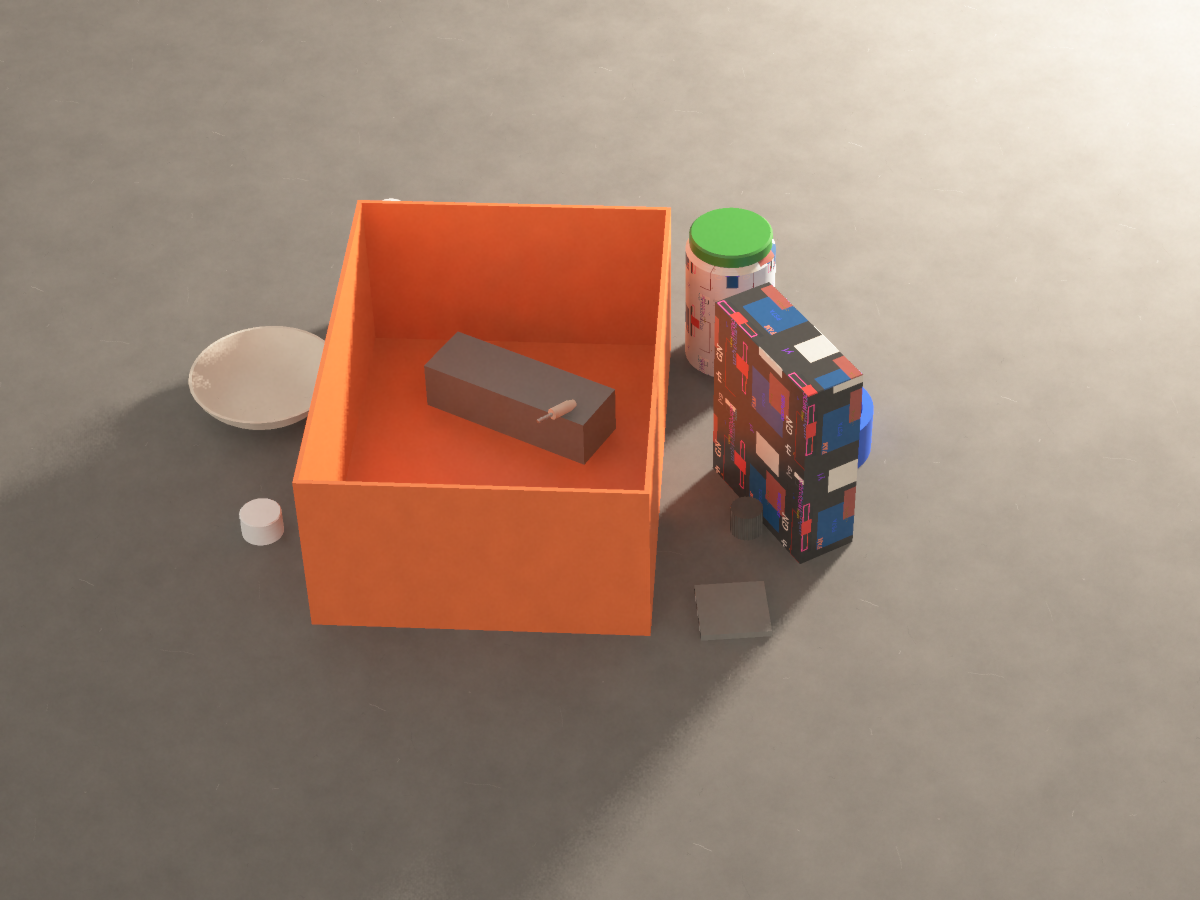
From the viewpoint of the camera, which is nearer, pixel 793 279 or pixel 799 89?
pixel 793 279

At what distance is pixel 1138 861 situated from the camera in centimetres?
201.5

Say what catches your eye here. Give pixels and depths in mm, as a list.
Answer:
- plug [559, 410]: 2340 mm
- box [786, 420]: 2192 mm

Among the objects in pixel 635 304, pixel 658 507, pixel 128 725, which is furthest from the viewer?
pixel 635 304

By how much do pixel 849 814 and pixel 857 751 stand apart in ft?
0.225

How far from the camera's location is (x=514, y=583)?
217.8 cm

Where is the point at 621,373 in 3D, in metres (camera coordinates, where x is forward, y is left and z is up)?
(2.472, -0.021, 0.075)

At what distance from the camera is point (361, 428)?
2419 mm

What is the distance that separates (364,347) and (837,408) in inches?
20.56

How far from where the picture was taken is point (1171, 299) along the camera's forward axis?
8.352ft

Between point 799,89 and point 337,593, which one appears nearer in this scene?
point 337,593

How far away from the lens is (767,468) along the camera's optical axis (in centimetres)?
226.2

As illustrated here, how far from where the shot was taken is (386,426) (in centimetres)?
242.0

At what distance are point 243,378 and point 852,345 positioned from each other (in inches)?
23.71

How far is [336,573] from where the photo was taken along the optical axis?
7.167 ft

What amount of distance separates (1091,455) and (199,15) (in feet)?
4.034

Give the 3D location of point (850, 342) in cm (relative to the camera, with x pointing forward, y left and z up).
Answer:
(250.5, -24.9, 10.7)

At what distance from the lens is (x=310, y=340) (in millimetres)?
2475
